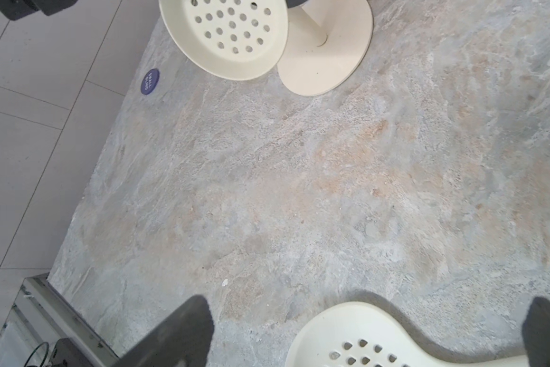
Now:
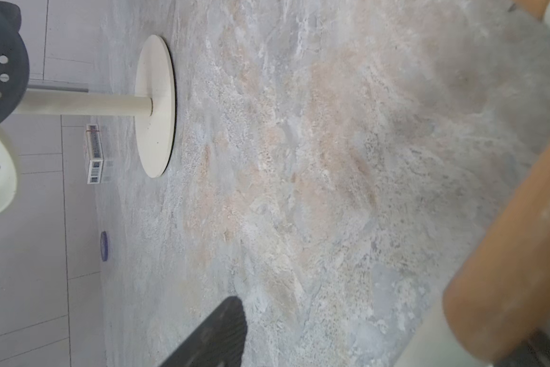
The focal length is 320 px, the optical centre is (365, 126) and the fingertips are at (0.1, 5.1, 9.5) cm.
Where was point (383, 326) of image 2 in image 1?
[513, 325]
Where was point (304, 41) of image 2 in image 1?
[538, 141]
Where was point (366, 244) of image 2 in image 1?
[525, 279]
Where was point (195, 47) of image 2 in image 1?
[411, 47]
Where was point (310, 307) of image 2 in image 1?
[450, 284]
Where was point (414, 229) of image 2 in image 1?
out of view
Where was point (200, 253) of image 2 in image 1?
[328, 183]
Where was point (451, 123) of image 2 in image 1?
out of view
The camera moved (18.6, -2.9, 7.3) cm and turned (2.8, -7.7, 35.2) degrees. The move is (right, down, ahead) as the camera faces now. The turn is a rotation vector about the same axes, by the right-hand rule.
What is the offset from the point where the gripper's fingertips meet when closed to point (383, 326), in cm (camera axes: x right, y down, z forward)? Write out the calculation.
Same point in image 1: (513, 325)
Lens distortion: small
Corrected for the turn = (513, 325) rotated by (-2.8, 7.7, -35.2) degrees = (679, 215)
Disparity in x = 679 - 383 = 296 px
Pixels from centre = 679 - 365 = 314 px
Depth = (focal length * move right - pixels from centre * move ahead) / disparity = (320 * 18.6 - 314 * 7.3) / 296 = (5952 - 2292.2) / 296 = 3659.8 / 296 = 12.4 cm
Right of the camera: about 0.7 cm
Down from the camera: about 7.2 cm
From the fingertips = (right, down, depth) - fingertips = (0.7, 7.2, 12.4) - (0.1, 5.1, 9.5) = (0.6, 2.1, 2.9) cm
Between the fingers? no
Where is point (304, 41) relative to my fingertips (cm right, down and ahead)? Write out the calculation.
Same point in image 1: (538, 141)
Lens distortion: small
Corrected for the turn = (538, 141) rotated by (-2.8, 7.7, -35.2) degrees = (574, 33)
Disparity in x = 574 - 304 = 270 px
Pixels from centre = 574 - 365 = 209 px
Depth = (focal length * move right - pixels from centre * move ahead) / disparity = (320 * 18.6 - 209 * 7.3) / 270 = (5952 - 1525.7) / 270 = 4426.3 / 270 = 16.4 cm
Right of the camera: about -3.1 cm
Down from the camera: about -4.1 cm
From the fingertips = (right, down, depth) - fingertips = (-3.1, -4.1, 16.4) - (0.1, 5.1, 9.5) = (-3.2, -9.2, 6.9) cm
Between the fingers? no
